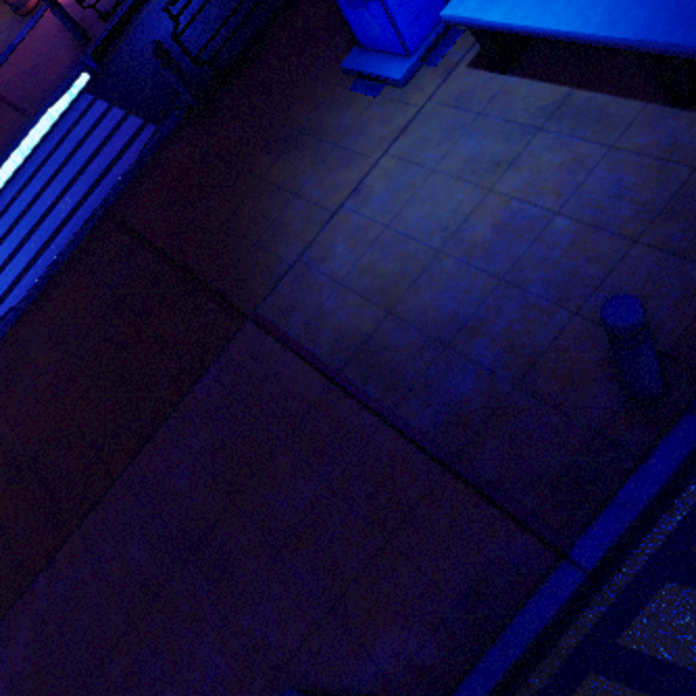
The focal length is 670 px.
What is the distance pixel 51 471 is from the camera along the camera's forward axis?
23.6ft

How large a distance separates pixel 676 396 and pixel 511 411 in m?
1.05

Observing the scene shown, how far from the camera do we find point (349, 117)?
7.67 metres

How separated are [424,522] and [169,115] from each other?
737 centimetres

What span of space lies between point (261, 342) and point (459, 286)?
2.02m

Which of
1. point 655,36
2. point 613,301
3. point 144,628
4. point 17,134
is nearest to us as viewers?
point 613,301

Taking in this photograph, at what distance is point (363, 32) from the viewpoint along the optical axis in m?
7.66

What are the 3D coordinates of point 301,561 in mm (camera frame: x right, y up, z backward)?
(-396, -1723, -5231)

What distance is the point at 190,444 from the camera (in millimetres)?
6392

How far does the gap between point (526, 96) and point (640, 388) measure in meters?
3.32

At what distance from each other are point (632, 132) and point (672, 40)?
2.69 ft

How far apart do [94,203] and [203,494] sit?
5908mm

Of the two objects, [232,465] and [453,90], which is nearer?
[232,465]

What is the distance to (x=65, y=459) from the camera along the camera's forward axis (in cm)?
717

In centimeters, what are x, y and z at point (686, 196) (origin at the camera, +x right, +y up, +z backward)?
(246, 109, -529)

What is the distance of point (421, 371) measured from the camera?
5592 millimetres

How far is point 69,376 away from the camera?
7.87 meters

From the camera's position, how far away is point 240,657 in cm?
506

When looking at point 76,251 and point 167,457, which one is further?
point 76,251

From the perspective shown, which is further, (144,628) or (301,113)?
(301,113)

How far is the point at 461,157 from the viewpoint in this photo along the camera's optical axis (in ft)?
21.5

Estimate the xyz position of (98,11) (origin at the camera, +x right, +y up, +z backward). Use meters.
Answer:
(-4.72, 6.26, -12.44)

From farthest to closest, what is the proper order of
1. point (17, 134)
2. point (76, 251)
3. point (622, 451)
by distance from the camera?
1. point (17, 134)
2. point (76, 251)
3. point (622, 451)
